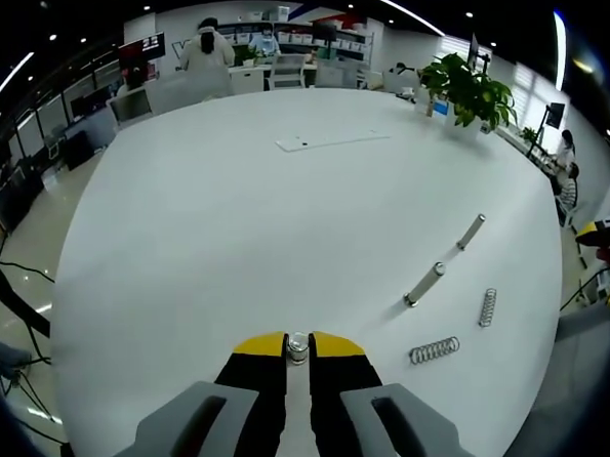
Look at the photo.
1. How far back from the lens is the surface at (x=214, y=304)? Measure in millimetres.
Roughly 176 mm.
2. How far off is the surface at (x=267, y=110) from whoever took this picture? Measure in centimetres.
Roughly 58.0 cm.
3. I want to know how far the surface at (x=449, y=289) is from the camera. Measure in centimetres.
Roughly 19.7 cm.
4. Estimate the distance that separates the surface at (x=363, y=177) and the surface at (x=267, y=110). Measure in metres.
Roughly 0.425 m.
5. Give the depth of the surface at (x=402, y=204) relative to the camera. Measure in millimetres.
Roughly 294 mm.
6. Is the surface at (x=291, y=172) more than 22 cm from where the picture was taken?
Yes.
